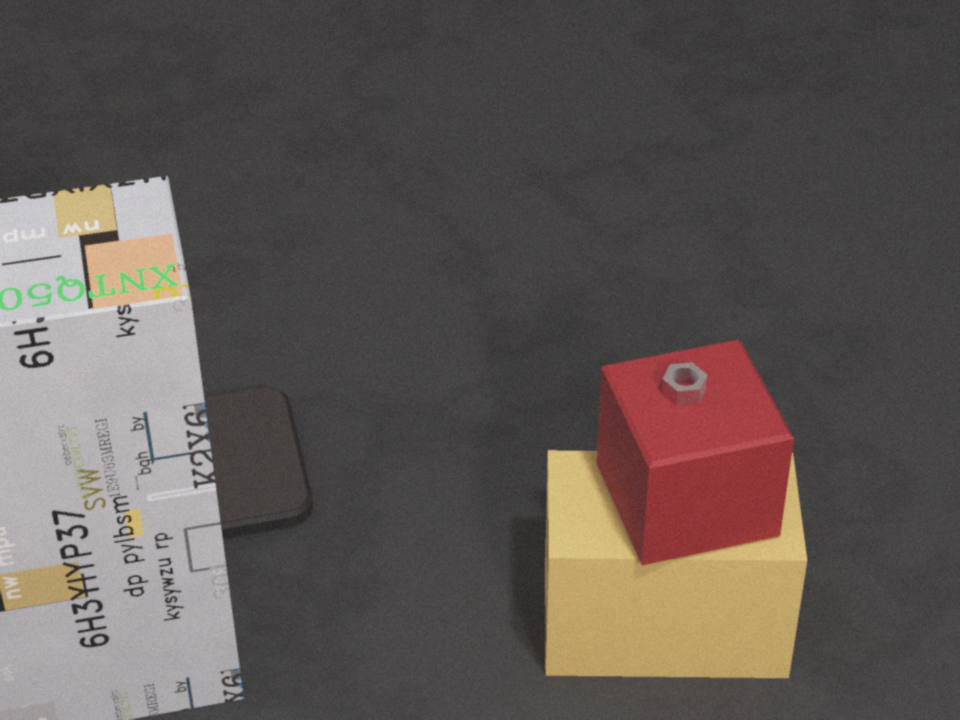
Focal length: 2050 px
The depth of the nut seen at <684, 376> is 67.6 cm.
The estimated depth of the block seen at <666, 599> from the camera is 70.1 cm.
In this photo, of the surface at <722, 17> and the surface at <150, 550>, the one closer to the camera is the surface at <150, 550>.
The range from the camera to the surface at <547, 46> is 102.0 cm.
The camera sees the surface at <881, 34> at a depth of 102.6 cm.
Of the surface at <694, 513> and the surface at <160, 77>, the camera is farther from the surface at <160, 77>.
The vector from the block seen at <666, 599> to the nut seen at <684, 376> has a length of 8.0 cm.
